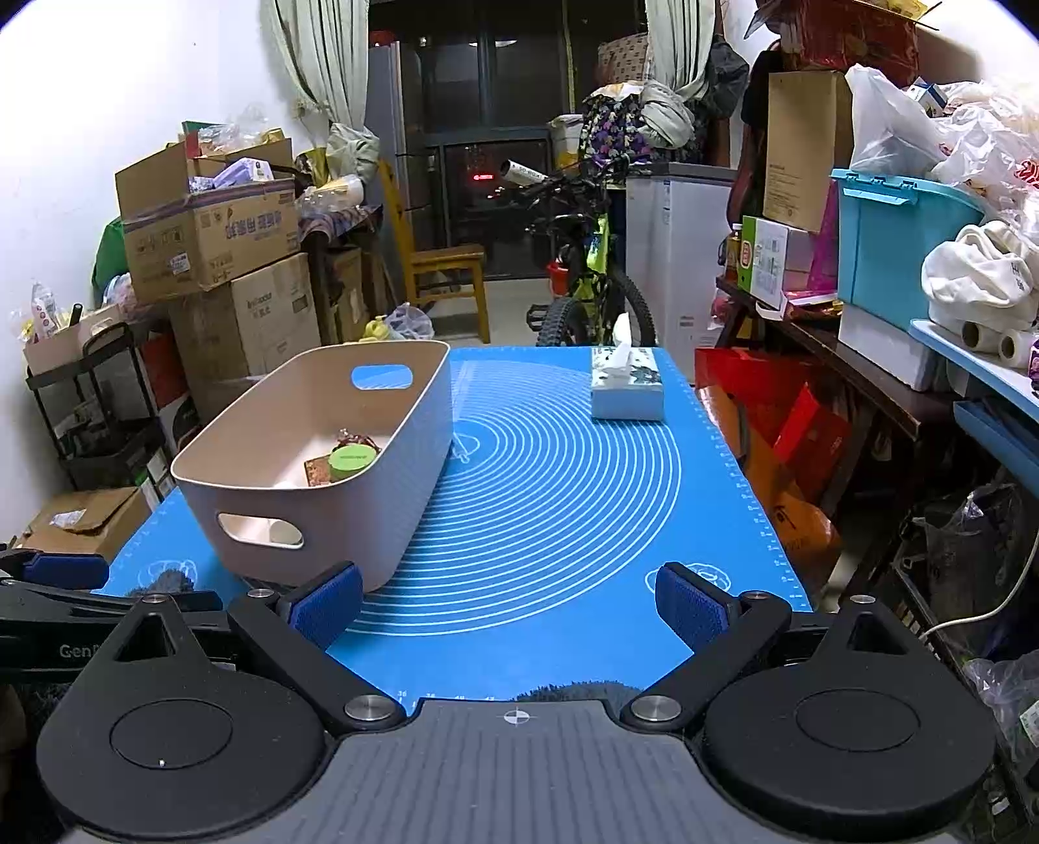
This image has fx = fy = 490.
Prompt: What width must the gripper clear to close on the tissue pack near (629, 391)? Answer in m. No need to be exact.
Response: 0.09 meters

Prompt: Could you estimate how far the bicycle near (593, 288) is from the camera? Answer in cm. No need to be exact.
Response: 124 centimeters

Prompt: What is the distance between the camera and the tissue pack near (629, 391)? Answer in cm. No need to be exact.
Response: 59 centimeters

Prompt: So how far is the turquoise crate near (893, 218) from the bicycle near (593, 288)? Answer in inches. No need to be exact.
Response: 32 inches

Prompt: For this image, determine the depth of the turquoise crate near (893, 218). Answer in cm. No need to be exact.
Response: 57 centimeters

